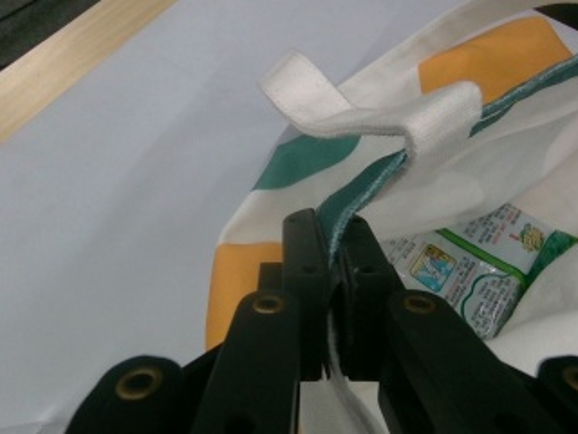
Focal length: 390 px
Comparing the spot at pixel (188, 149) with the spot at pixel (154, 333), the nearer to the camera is the spot at pixel (154, 333).
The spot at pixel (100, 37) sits 322 millimeters from the camera.
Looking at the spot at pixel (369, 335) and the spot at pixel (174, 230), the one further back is the spot at pixel (174, 230).
